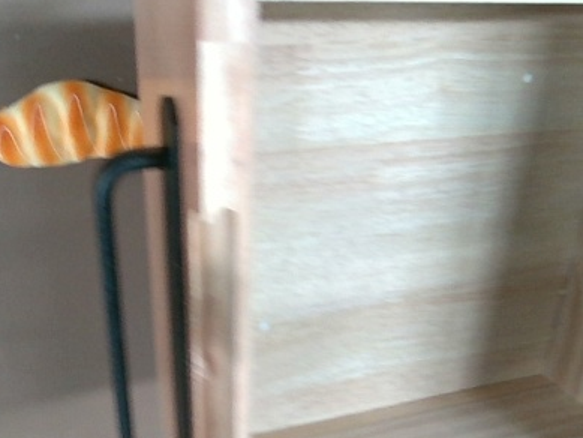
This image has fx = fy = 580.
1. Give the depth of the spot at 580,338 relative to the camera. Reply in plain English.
About 424 millimetres from the camera.
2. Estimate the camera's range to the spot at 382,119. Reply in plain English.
Approximately 329 millimetres.
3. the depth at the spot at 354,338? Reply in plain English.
That's 378 millimetres.
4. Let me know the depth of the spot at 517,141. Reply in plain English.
About 369 millimetres.
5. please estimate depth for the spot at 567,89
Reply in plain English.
The depth is 369 millimetres.
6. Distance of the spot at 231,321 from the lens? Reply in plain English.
The depth is 221 millimetres.
